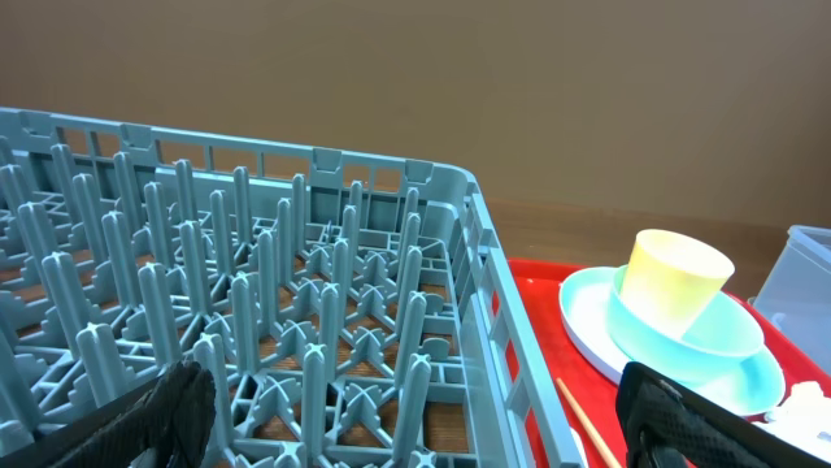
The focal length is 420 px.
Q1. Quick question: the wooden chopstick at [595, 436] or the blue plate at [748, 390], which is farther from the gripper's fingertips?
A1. the blue plate

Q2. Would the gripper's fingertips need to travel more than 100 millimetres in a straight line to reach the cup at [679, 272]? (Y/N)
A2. Y

